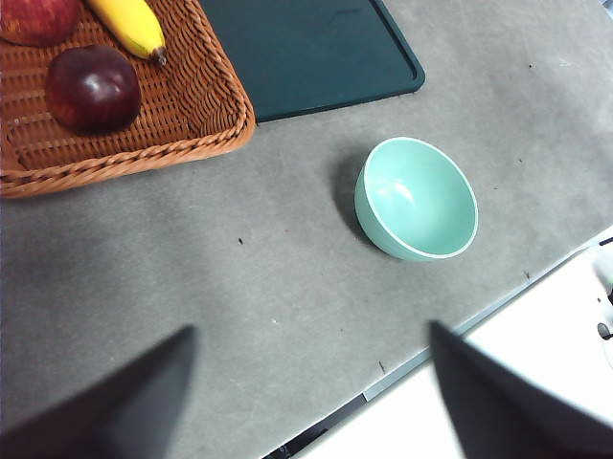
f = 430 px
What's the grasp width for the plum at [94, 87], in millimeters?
61
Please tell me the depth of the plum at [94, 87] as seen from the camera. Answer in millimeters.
287
